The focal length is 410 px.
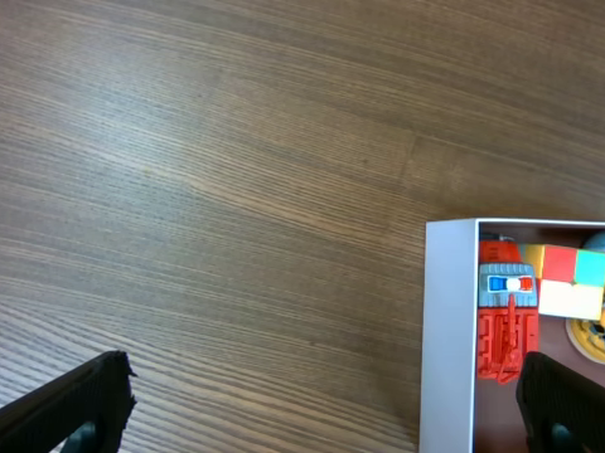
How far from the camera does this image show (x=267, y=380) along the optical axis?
32.3 cm

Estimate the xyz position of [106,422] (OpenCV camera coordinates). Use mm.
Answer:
(-41, 41, 87)

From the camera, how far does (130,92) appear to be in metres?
0.326

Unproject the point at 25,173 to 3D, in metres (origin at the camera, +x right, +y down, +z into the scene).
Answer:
(-0.210, -0.041, 0.323)

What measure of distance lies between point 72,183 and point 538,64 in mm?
392

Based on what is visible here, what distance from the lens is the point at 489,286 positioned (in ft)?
0.846

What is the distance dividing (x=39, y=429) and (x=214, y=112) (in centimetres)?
28.7

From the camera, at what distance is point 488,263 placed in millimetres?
263

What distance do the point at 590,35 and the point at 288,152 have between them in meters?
0.282

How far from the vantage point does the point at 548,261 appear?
0.278 metres

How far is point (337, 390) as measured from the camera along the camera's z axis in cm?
32.3

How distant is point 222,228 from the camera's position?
325 mm

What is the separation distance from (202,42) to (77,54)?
0.096 metres

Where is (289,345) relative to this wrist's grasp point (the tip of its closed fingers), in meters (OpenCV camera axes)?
(-0.015, 0.060, 0.228)

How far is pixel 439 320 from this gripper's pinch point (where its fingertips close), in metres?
0.217

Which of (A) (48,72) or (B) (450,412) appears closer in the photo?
(B) (450,412)

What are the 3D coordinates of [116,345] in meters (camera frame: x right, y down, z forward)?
(-0.142, 0.091, 0.321)

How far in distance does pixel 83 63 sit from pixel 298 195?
0.640 ft

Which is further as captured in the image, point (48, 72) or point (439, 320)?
point (48, 72)

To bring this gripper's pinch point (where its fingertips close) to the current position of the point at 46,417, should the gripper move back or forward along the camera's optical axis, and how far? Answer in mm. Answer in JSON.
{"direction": "back", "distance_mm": 25}

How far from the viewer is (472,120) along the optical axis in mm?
332

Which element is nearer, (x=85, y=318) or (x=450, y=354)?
(x=450, y=354)

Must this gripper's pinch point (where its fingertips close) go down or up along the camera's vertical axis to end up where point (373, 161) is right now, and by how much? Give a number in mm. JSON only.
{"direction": "up", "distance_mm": 86}

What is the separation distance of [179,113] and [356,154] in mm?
142

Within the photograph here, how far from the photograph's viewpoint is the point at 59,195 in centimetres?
32.3

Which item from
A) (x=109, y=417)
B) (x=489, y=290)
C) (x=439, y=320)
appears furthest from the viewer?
(x=439, y=320)

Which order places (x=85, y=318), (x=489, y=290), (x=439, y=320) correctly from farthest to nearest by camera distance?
(x=85, y=318) > (x=439, y=320) > (x=489, y=290)
